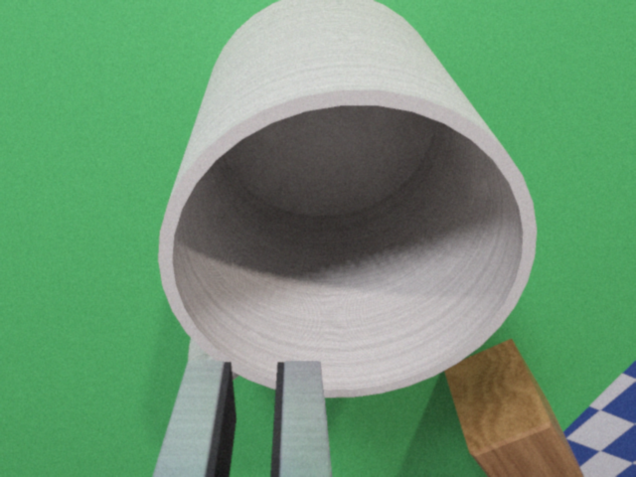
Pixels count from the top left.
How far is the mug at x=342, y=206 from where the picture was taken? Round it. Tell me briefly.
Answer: Maybe 22 cm.
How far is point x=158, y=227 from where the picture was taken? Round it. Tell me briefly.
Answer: Approximately 23 cm.
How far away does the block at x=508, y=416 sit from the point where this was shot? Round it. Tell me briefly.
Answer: 24 cm.
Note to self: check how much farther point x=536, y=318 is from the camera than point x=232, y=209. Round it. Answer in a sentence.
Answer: Point x=536, y=318 is 7 cm farther back.
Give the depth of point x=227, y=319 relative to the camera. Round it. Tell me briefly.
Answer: Approximately 15 cm.
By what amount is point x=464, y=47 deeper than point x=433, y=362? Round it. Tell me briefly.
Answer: Close to 5 cm.
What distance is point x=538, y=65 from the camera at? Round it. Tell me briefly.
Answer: Close to 20 cm.
